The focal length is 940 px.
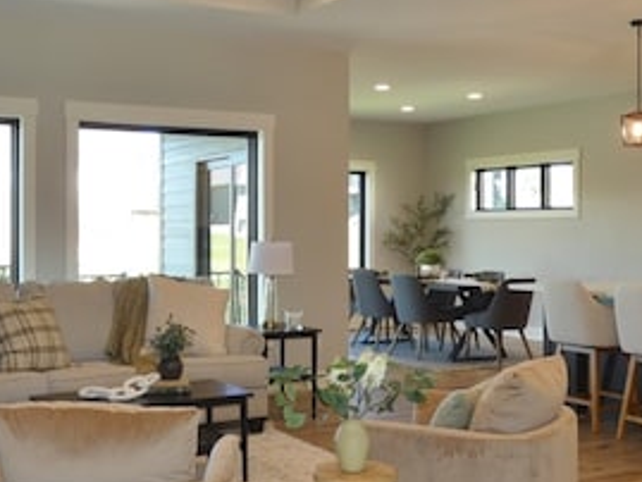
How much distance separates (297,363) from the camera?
24.6 feet

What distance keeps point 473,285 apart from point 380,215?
3394mm

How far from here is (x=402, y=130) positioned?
12948mm

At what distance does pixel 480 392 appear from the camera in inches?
137

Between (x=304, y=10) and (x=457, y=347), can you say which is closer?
(x=304, y=10)

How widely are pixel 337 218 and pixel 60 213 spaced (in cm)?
232

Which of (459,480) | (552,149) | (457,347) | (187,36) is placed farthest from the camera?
(552,149)

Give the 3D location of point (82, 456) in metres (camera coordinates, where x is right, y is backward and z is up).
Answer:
(-0.63, -2.46, -0.57)

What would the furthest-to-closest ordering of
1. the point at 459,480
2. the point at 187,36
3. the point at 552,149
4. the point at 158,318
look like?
the point at 552,149, the point at 187,36, the point at 158,318, the point at 459,480

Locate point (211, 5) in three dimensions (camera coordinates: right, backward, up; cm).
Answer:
(-74, -625, 158)

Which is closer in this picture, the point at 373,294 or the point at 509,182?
the point at 373,294

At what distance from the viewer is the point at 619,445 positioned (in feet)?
19.1

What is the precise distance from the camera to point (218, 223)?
25.5 ft

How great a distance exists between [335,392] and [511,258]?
9.30m

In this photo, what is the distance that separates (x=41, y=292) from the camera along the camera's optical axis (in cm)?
592

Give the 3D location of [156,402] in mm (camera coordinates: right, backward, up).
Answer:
(-855, -4841, -833)

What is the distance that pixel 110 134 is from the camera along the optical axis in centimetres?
705

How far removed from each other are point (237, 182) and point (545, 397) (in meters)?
4.72

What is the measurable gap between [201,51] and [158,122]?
672 millimetres

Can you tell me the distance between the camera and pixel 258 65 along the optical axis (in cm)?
746

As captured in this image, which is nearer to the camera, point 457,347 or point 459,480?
point 459,480

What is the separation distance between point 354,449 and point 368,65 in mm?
6038

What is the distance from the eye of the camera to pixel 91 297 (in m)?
6.11
